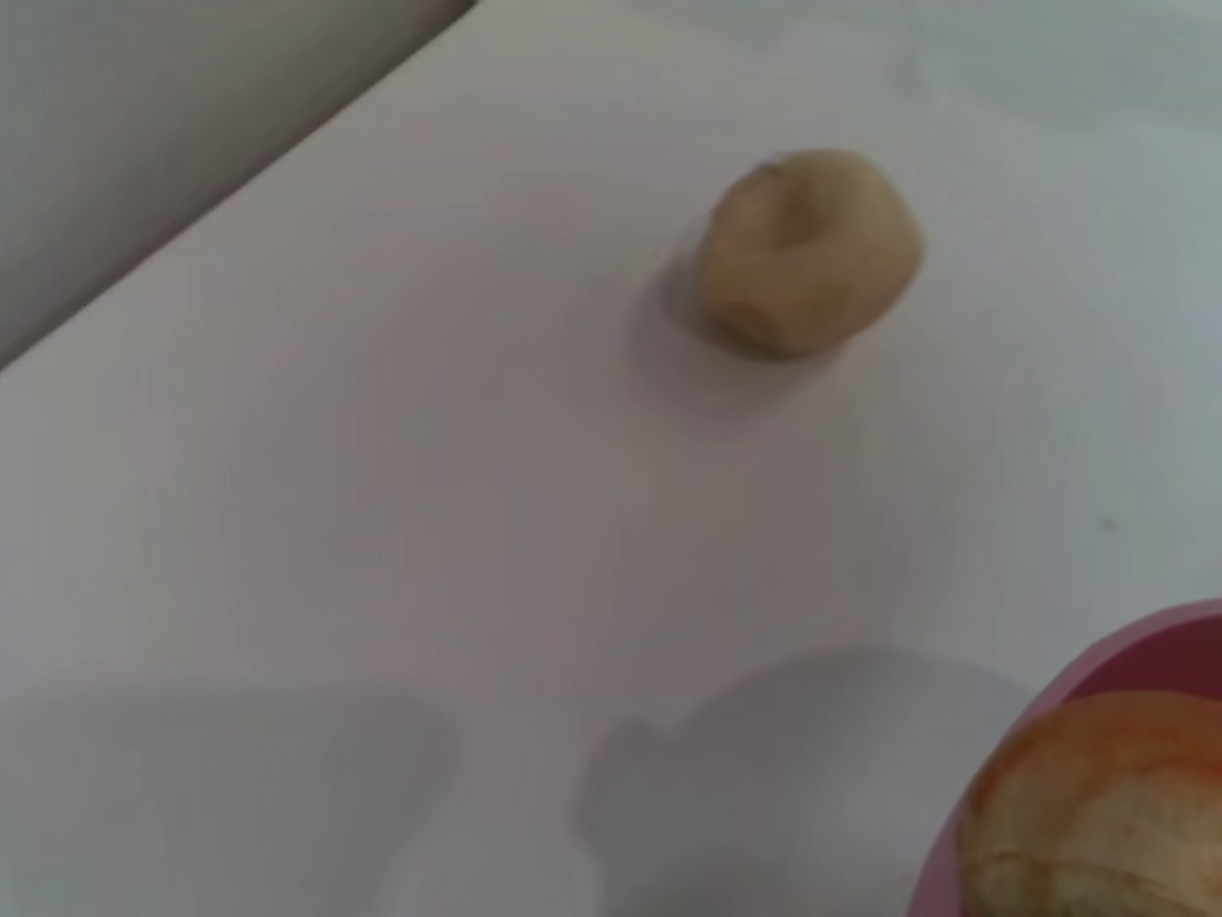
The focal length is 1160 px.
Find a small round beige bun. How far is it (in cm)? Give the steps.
Position in the image: (812, 247)
Endpoints: (711, 314), (896, 191)
Span in pixels = sqrt((896 - 711)^2 + (314 - 191)^2) = 222 px
Physical span ≈ 5.9 cm
Distance = focal length * physical span / span in pixels = 1160 * 5.9 / 222 = 30.8 cm
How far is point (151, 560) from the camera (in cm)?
28.9
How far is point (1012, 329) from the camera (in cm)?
35.6
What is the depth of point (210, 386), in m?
0.318
